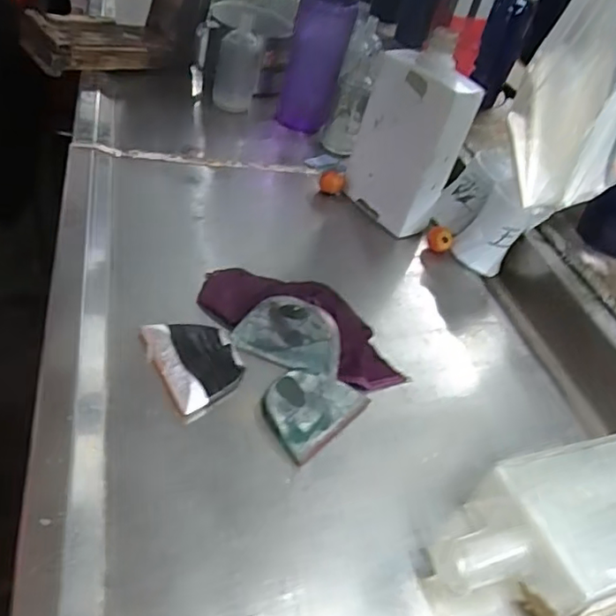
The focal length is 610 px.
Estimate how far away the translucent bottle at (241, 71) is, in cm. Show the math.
Edge pixels: (245, 31), (229, 113)
True size: about 11.3 cm
Size in pixels = sqrt((245 - 229)^2 + (113 - 31)^2) = 84 px
Depth = focal length * true size / size in pixels = 610 * 11.3 / 84 = 82.1 cm
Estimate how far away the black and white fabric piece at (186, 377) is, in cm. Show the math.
Edge pixels: (149, 324), (202, 415)
True size: about 7.8 cm
Size in pixels = sqrt((202 - 149)^2 + (415 - 324)^2) = 105 px
Depth = focal length * true size / size in pixels = 610 * 7.8 / 105 = 45.3 cm
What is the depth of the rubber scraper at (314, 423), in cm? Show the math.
Edge pixels: (289, 457), (363, 393)
True size: about 7.2 cm
Size in pixels = sqrt((363 - 289)^2 + (457 - 393)^2) = 98 px
Depth = focal length * true size / size in pixels = 610 * 7.2 / 98 = 44.8 cm
